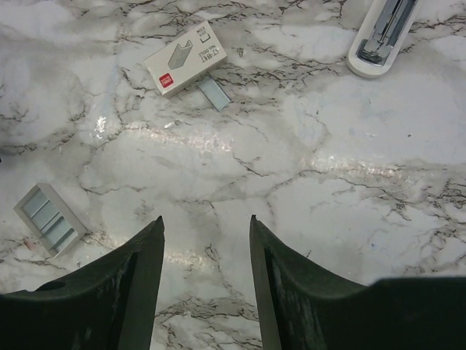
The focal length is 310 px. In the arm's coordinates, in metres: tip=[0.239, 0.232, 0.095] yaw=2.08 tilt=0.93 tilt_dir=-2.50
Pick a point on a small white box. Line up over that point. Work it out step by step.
Small white box: pixel (196, 52)
Where the gripper would land: (228, 219)
Gap right in the picture ≈ -0.018 m
Gap up in the picture ≈ 0.119 m
Picture right, in the arm's axes = (cos(yaw), sin(yaw)) = (cos(2.08), sin(2.08)) = (-0.487, 0.873)
Picture up, in the arm's axes = (-sin(yaw), cos(yaw)) = (-0.873, -0.487)
Move = gap right × picture right + gap up × picture up = -0.018 × (-0.487, 0.873) + 0.119 × (-0.873, -0.487) = (-0.095, -0.074) m
Goal = tip + move = (0.239, 0.232) + (-0.095, -0.074) = (0.144, 0.158) m
Length of the move = √((-0.095)² + (-0.074)²) = 0.120 m
Already lined up (within 0.02 m)? 0.120 ≥ 0.02, so no
